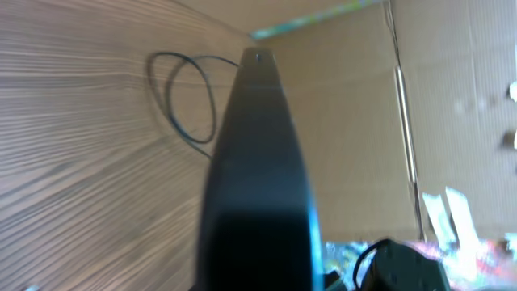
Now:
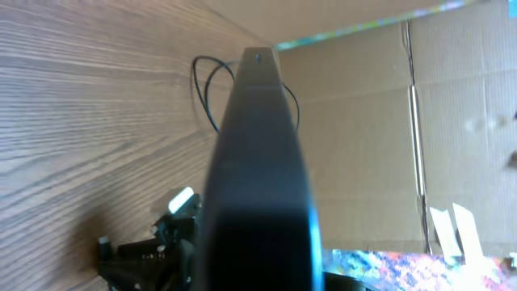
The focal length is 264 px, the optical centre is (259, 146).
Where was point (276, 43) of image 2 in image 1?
[252, 32]
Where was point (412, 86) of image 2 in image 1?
[398, 68]
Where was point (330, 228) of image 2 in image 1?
[322, 221]
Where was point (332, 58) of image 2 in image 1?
[313, 44]
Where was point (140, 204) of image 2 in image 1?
[87, 233]
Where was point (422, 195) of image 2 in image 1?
[414, 181]
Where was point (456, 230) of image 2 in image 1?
[450, 215]
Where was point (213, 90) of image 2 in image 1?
[177, 89]
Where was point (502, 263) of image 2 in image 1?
[497, 247]
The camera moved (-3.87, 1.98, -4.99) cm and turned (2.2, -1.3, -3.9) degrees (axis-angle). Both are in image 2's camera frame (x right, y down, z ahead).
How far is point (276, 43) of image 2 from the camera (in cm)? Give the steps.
Same point in image 1: (252, 32)
Lens distortion: small
Without the rotation = (252, 32) rotated by (-2.2, 1.3, 3.9) degrees = (265, 44)
Disparity in x = 265 - 276 = -11 px
Pixels from centre = 265 - 259 = 6 px
Depth = (focal length * move right - pixels from centre * move ahead) / disparity = (264 * (-3.87) - 6 * (-4.99)) / (-11) = (-1021.68 - (-29.94)) / (-11) = -991.74 / (-11) = 90.2 cm
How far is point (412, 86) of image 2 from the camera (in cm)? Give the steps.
Same point in image 1: (398, 68)
Lens distortion: small
Without the rotation = (398, 68) rotated by (-2.2, 1.3, 3.9) degrees = (409, 88)
Disparity in x = 409 - 412 = -3 px, too small to triangulate
Depth ~ 87.8 cm
